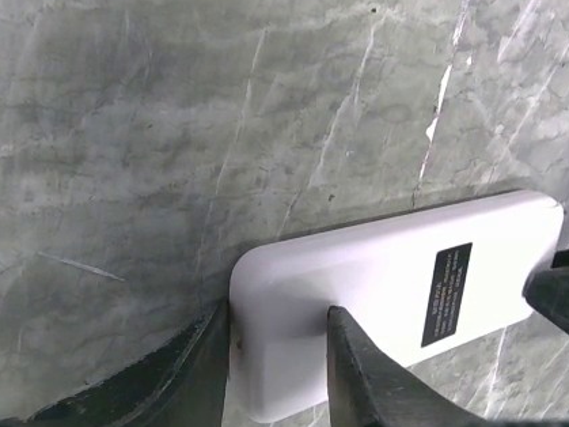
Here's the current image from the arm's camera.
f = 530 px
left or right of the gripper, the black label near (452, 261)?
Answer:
Right.
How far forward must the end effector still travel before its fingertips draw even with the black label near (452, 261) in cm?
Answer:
2.7 cm.
